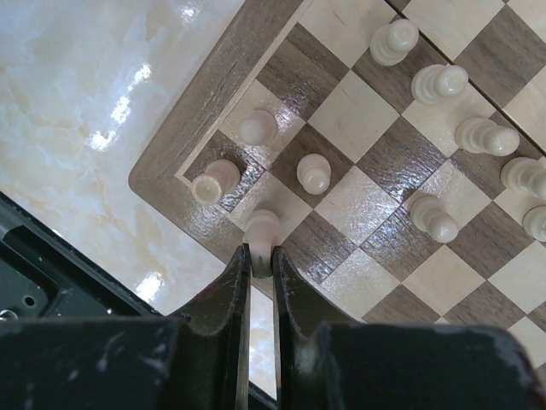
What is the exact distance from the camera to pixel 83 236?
0.702 ft

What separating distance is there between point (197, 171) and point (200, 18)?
7.9 cm

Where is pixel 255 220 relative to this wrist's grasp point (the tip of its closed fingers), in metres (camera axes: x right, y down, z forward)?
(-0.005, -0.014, 0.013)

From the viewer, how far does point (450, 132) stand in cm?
15.1

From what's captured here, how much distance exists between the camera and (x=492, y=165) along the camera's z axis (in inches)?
6.04

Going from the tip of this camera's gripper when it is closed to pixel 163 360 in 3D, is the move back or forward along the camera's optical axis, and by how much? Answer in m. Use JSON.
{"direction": "back", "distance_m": 0.118}

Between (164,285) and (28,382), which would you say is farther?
(164,285)

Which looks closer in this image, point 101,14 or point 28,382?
point 28,382

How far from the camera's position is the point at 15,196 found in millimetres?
209

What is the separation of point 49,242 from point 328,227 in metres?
0.186

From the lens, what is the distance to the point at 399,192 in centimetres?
16.2

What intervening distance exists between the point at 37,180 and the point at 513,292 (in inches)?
11.02

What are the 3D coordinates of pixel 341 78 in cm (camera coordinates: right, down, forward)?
(3.1, -5.8, 14.9)

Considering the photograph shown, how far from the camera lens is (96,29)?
17.7 cm

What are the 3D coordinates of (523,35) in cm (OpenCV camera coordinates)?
(10.4, -7.2, 13.8)

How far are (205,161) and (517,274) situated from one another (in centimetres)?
16.8

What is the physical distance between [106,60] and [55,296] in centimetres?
15.9

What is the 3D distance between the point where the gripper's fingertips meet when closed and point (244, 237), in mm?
16

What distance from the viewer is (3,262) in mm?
213

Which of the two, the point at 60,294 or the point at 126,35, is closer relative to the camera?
the point at 126,35

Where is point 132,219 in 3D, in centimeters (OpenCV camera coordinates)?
(-8.7, 0.7, 20.7)

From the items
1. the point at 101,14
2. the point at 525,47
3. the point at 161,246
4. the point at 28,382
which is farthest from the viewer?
the point at 161,246

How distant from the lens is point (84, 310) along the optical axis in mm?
229

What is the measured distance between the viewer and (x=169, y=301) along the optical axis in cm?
22.3

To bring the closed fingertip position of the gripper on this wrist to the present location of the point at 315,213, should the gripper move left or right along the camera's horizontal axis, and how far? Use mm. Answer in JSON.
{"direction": "right", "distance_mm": 25}

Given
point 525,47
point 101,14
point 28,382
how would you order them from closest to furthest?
point 28,382
point 525,47
point 101,14

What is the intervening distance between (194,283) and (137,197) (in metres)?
0.065
